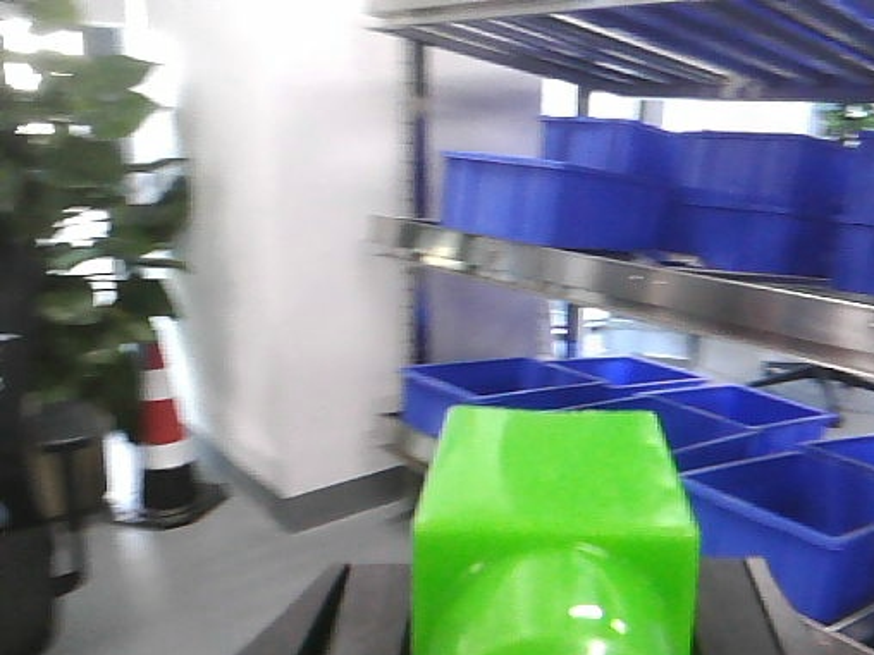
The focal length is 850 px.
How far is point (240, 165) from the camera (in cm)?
238.4
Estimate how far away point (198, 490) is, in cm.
269.0
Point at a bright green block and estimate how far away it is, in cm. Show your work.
Pixel: (556, 542)
Opposite edges: (413, 616), (692, 616)
Size in pixels = 692 - 413 = 279 px
Actual size ~ 2.9 cm
Distance = focal length * actual size / size in pixels = 850 * 2.9 / 279 = 8.8 cm
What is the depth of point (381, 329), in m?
2.567
